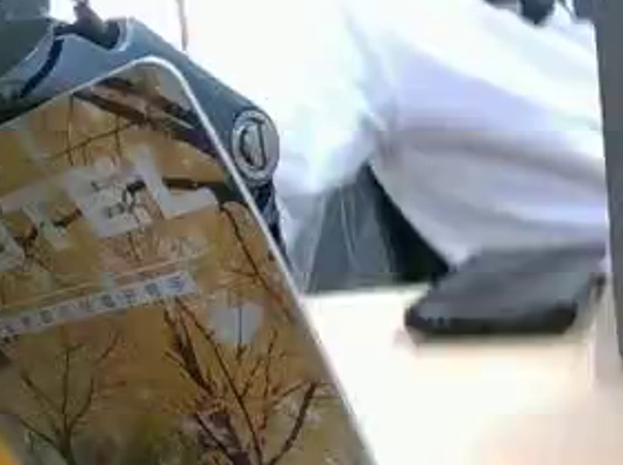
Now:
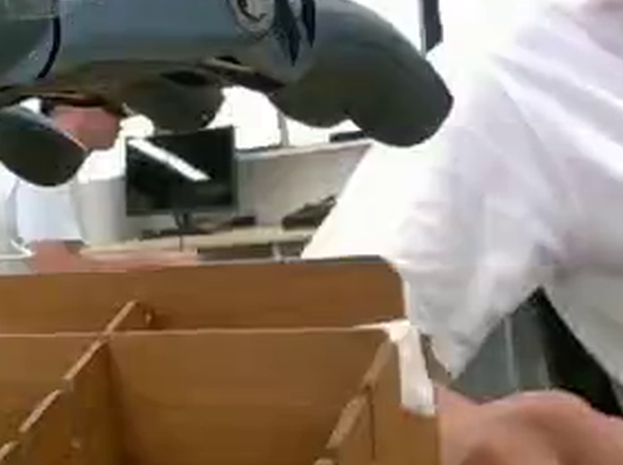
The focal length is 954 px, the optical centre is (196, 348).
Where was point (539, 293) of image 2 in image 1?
[367, 167]
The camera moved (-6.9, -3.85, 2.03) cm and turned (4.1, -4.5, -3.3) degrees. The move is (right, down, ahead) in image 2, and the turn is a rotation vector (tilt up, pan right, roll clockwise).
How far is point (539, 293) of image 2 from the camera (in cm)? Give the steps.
In image 1: (367, 167)
Lens distortion: small
Without the rotation = (367, 167) rotated by (-4.1, 4.5, 3.3) degrees = (452, 247)
Shift in x = 452 - 539 = -87 px
Pixels from centre = 452 - 196 = 256 px
Depth = (focal length × move right - pixels from centre × move ahead) / shift = (954 × (-6.9) - 256 × 2.03) / (-87) = (-6582.6 - 519.68) / (-87) = -7102.28 / (-87) = 81.6 cm
